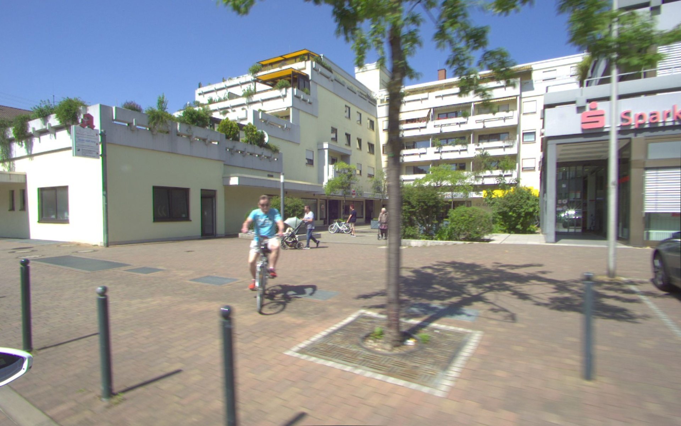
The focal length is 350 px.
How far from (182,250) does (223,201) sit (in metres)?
7.12

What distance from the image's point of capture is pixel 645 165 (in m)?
10.5

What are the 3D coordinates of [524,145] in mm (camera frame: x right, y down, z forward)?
(18099, -6990, 34425)

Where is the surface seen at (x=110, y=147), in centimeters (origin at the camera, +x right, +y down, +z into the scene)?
(-914, -273, 1380)

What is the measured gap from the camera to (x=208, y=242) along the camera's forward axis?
1528 cm

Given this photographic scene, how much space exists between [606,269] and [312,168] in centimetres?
2470

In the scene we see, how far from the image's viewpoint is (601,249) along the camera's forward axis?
10524 mm

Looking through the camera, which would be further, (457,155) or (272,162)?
(457,155)

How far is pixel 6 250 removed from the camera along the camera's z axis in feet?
39.4

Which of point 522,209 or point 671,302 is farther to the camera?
point 522,209

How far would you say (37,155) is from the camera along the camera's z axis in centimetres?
1639

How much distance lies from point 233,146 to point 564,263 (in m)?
17.4

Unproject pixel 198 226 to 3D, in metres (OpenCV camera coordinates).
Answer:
(-7.10, 0.33, 17.40)

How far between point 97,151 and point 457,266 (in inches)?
520

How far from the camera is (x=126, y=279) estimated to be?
24.5 ft

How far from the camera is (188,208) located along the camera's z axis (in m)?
17.1

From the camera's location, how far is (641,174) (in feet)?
34.7

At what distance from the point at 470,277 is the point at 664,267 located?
9.99ft

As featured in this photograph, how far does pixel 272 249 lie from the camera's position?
578 cm

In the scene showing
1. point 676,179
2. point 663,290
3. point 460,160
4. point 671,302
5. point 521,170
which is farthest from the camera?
point 460,160

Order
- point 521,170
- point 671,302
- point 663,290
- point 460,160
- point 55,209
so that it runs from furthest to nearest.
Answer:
point 460,160
point 521,170
point 55,209
point 663,290
point 671,302

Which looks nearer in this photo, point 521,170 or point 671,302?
point 671,302

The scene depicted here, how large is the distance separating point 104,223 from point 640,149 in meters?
18.8
